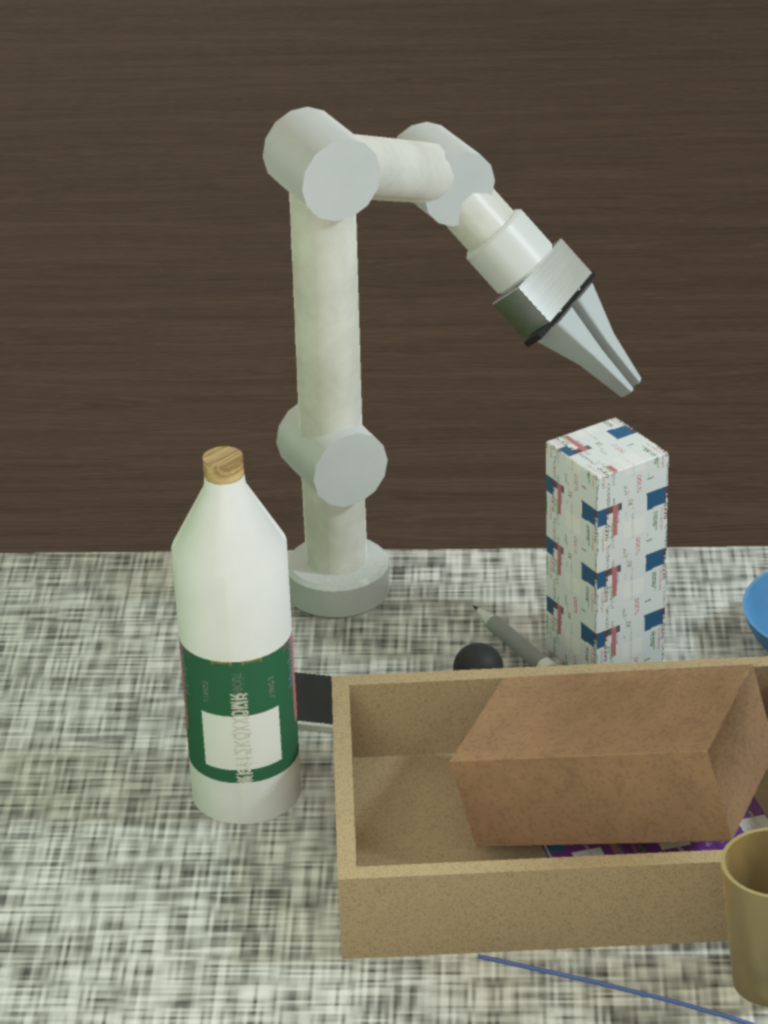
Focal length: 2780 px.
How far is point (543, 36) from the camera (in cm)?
536.0
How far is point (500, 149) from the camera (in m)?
4.911
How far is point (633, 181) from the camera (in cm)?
477.8
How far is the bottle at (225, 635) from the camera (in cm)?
213.5
